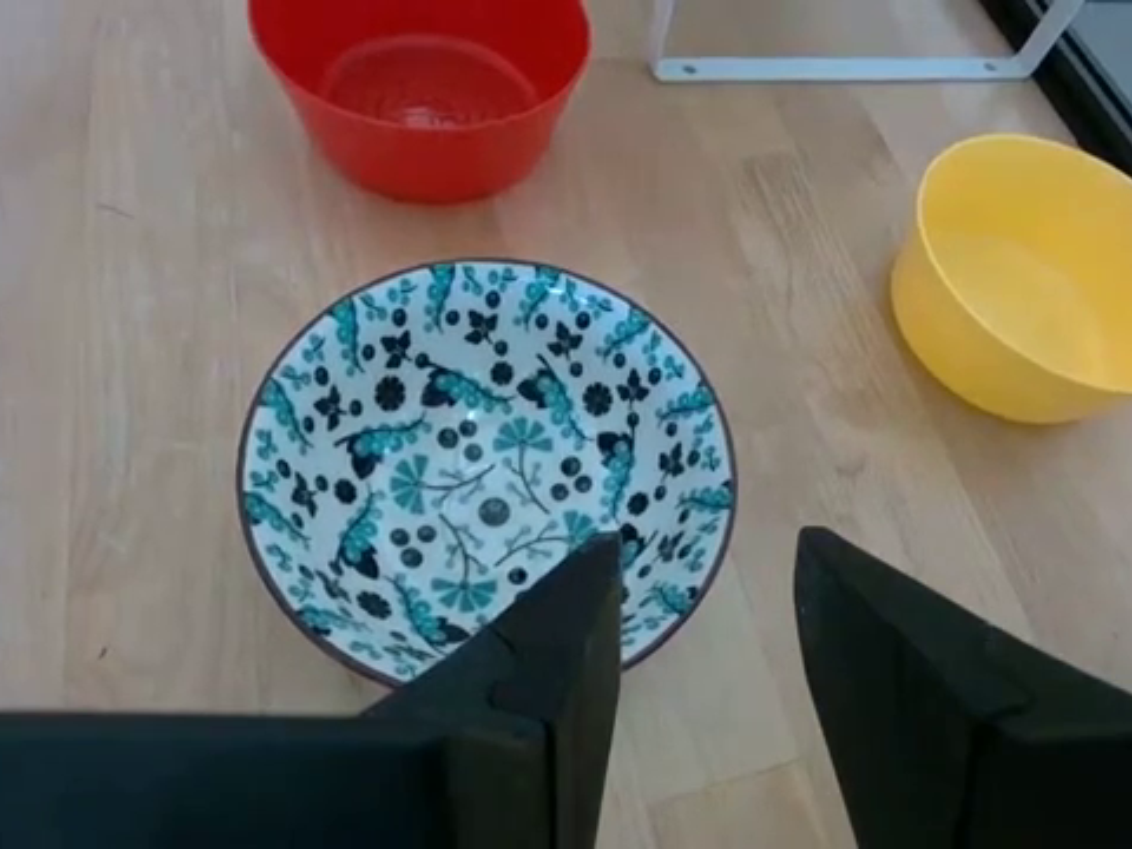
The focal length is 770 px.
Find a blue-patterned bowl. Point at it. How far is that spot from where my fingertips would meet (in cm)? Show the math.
Where the fingertips would meet: pixel (702, 562), depth: about 10.9 cm
Blue-patterned bowl: pixel (482, 461), depth: about 23.4 cm
Forward = object depth - fingertip depth = 23.4 - 10.9 = 12.5 cm
Right of the fingertips: about -5.5 cm
Down from the fingertips: about -0.9 cm
Distance = sqrt(forward^2 + right^2 + down^2) = sqrt(12.5^2 + (-5.5)^2 + (-0.9)^2) = 13.7 cm
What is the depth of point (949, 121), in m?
0.38
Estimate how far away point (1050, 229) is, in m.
0.32
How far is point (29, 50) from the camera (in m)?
0.29
